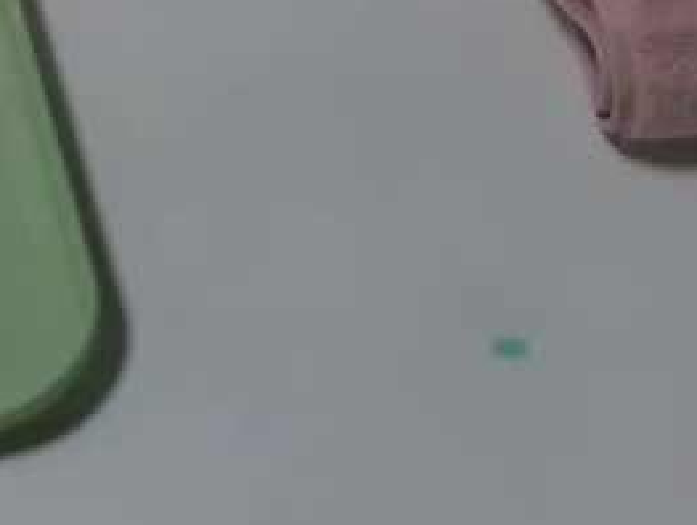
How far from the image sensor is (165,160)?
0.46m

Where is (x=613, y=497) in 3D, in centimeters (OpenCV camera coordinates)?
(6.6, 5.8, 40.0)

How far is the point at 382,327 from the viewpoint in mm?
426

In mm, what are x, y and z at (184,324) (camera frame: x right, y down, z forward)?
(-43, 16, 425)

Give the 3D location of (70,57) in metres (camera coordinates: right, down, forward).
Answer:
(-0.082, -0.060, 0.474)

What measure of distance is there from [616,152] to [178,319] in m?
0.13

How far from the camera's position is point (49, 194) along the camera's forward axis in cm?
44.3

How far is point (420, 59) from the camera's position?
0.48m

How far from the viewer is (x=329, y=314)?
42.7 cm

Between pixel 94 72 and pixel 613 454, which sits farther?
pixel 94 72

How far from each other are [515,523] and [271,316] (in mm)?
85

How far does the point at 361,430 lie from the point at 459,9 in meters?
0.15

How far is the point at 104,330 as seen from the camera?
423 millimetres

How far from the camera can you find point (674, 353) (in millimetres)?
423

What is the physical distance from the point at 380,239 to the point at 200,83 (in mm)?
75

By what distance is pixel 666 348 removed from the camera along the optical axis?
424 mm

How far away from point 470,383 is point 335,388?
3.5 centimetres

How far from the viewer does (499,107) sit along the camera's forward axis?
0.47m

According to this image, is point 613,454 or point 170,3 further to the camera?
point 170,3
